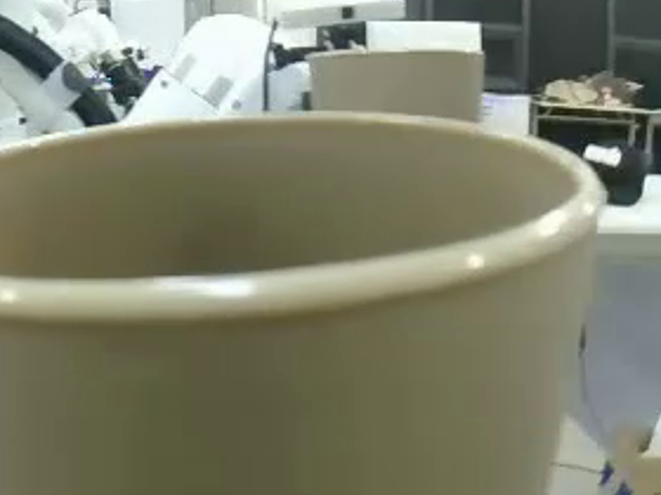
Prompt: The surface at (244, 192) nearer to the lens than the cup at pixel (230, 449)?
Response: Nope

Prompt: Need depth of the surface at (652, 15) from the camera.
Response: The depth is 581.0cm.

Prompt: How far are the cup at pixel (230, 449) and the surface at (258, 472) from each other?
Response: Close to 0.3cm.

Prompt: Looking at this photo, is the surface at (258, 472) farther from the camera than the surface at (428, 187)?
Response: Nope

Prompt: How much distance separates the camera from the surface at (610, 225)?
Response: The camera is 168.8cm from the surface at (610, 225).

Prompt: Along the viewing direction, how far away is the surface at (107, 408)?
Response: Approximately 5.1cm.

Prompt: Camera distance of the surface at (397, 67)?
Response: 37.0cm.

